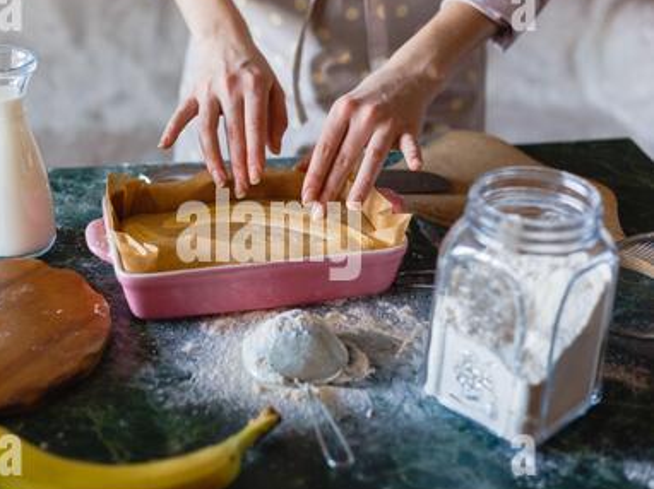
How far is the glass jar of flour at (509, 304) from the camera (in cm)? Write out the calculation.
Opposite edges: (545, 167), (505, 440)
Physical span ≈ 22.7 cm
Span in pixels = √((545 − 505)² + (440 − 167)²) = 276 px
Focal length ≈ 990 px
Depth = focal length × physical span / span in pixels = 990 × 22.7 / 276 = 81.4 cm
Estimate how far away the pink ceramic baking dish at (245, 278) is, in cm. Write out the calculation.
Opposite edges: (85, 238), (392, 282)
Physical span ≈ 30.8 cm
Span in pixels = √((392 − 85)² + (282 − 238)²) = 310 px
Depth = focal length × physical span / span in pixels = 990 × 30.8 / 310 = 98.4 cm
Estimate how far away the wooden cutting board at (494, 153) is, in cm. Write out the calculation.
Opposite edges: (401, 195), (618, 212)
Physical span ≈ 28.0 cm
Span in pixels = √((618 − 401)² + (212 − 195)²) = 218 px
Depth = focal length × physical span / span in pixels = 990 × 28.0 / 218 = 127.2 cm
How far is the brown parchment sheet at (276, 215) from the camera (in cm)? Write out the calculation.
Opposite edges: (109, 223), (410, 217)
Physical span ≈ 31.8 cm
Span in pixels = √((410 − 109)² + (223 − 217)²) = 301 px
Depth = focal length × physical span / span in pixels = 990 × 31.8 / 301 = 104.6 cm
